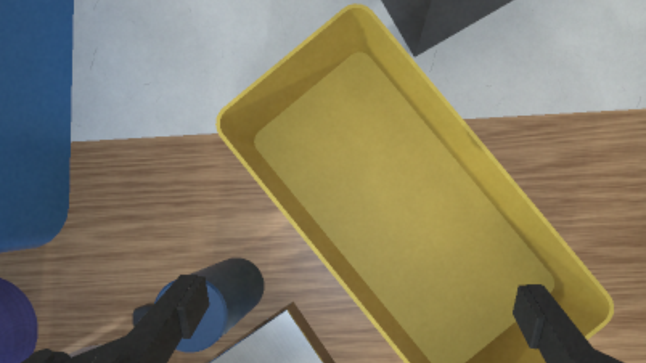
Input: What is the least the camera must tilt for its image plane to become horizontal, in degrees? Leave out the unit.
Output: 8
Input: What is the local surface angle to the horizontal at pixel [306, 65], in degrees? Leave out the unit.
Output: 90
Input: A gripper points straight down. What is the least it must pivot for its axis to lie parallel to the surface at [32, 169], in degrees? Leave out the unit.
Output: 0
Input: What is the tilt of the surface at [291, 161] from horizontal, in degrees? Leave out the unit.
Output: 0
